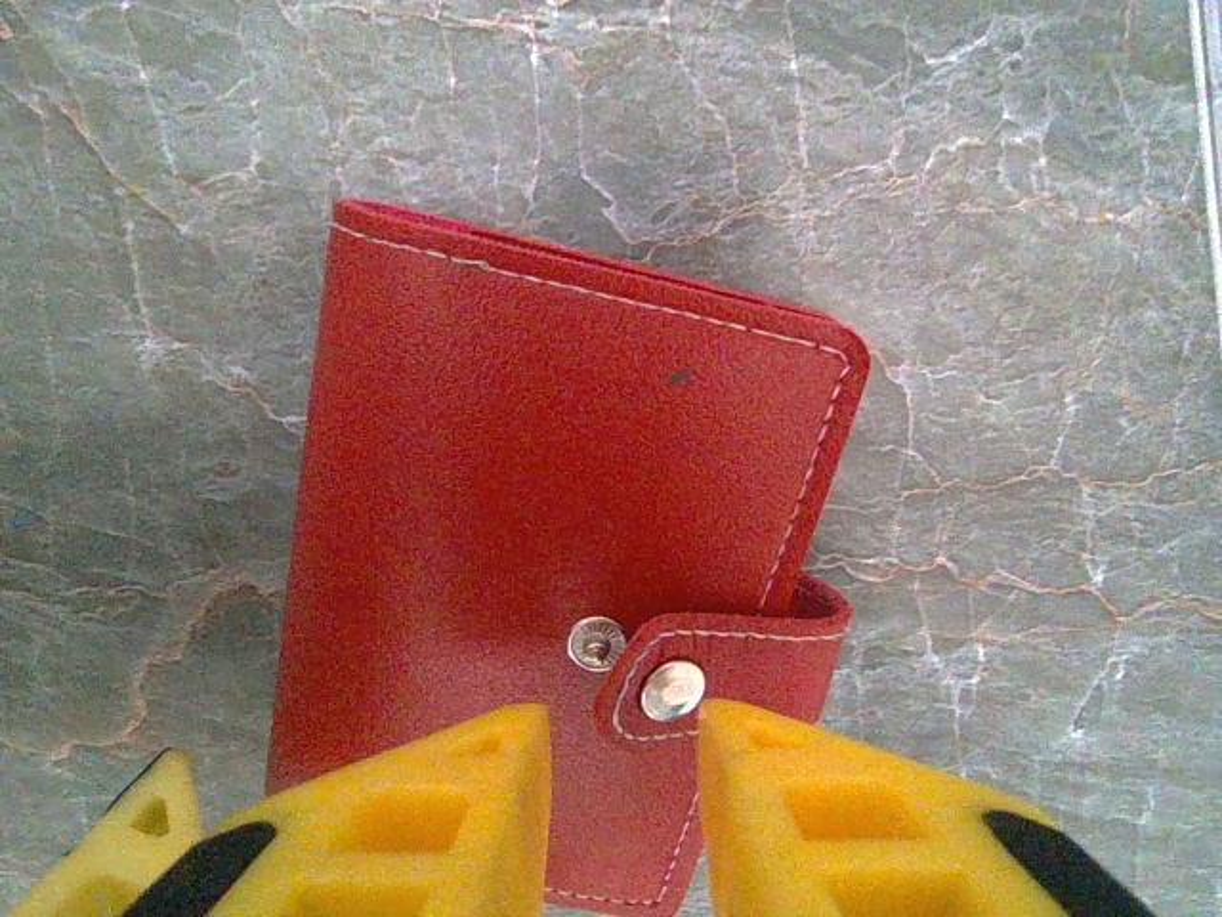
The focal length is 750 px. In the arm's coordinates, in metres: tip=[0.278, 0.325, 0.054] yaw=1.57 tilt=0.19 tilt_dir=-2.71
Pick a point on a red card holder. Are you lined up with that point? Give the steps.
Red card holder: at (558, 438)
Where the gripper would land: (629, 672)
Gap right in the image ≈ -0.010 m
Gap up in the image ≈ 0.034 m
Image right, in the arm's axes = (cos(yaw), sin(yaw)) = (cos(1.57), sin(1.57)) = (0.001, 1.000)
Image up, in the arm's axes = (-sin(yaw), cos(yaw)) = (-1.000, 0.001)
Move = gap right × image right + gap up × image up = -0.010 × (0.001, 1.000) + 0.034 × (-1.000, 0.001) = (-0.034, -0.010) m
Target = tip + move = (0.278, 0.325) + (-0.034, -0.010) = (0.244, 0.315) m
Length of the move = √((-0.034)² + (-0.010)²) = 0.035 m
Lined up (within 0.02 m)? 0.035 ≥ 0.02, so no
